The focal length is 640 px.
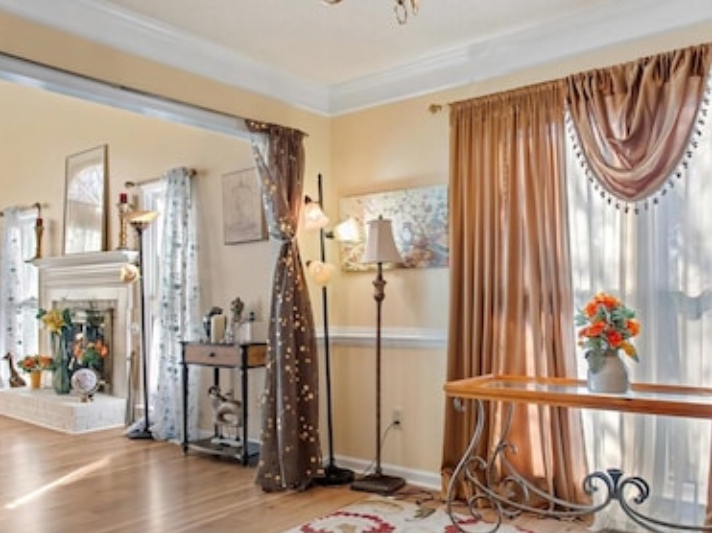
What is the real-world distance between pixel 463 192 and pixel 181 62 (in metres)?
1.78

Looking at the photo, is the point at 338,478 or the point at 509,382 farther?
the point at 338,478

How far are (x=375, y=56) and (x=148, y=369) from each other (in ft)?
11.0

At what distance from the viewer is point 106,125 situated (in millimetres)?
6399

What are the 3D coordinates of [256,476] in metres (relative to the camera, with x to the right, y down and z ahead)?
(-0.65, 1.38, 4.10)

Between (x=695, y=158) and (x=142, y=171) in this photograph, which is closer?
(x=695, y=158)

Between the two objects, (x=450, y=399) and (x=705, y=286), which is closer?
(x=705, y=286)

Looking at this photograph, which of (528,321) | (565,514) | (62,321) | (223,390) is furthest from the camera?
(62,321)

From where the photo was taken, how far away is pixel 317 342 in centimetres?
449

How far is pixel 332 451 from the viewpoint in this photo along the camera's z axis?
4368mm

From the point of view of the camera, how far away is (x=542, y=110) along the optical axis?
358 cm

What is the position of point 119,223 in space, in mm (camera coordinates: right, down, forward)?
(-2274, -404, 6152)

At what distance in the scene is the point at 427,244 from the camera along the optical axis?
407cm

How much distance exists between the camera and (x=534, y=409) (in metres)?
3.50

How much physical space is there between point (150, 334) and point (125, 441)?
0.98m

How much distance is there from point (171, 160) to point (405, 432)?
3.23 m

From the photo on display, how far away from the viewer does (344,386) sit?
14.7 ft

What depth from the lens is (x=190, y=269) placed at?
210 inches

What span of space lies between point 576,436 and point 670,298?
85 cm

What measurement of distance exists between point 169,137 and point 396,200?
252 cm

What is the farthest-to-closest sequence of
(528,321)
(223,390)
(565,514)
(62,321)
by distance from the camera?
(62,321), (223,390), (528,321), (565,514)

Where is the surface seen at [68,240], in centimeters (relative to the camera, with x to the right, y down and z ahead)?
(-309, -27, 684)

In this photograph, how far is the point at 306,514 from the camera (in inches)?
134
